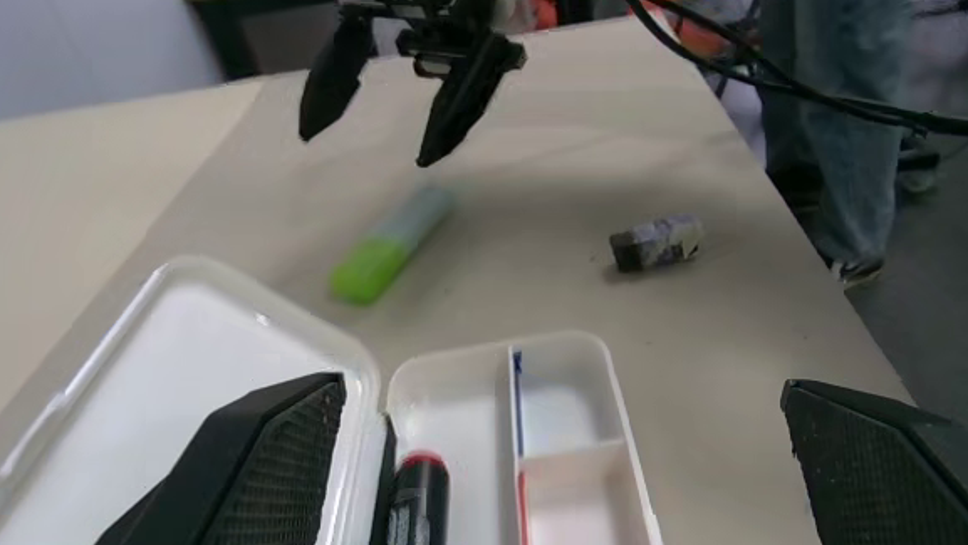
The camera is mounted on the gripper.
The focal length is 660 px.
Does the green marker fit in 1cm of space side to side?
No
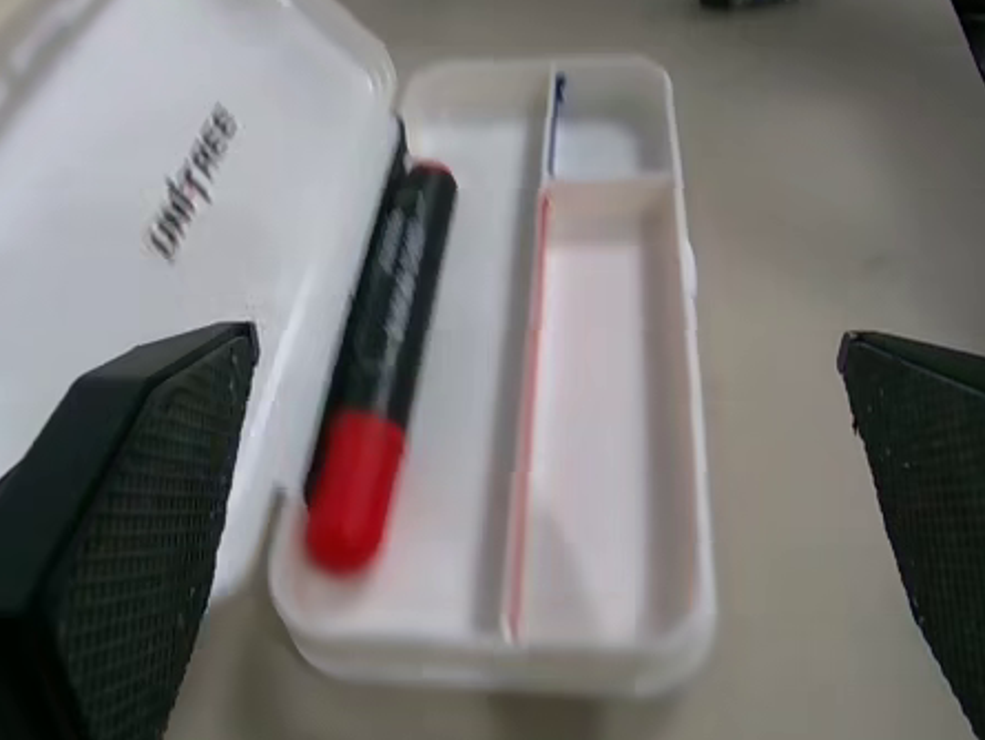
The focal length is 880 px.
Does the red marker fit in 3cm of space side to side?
Yes
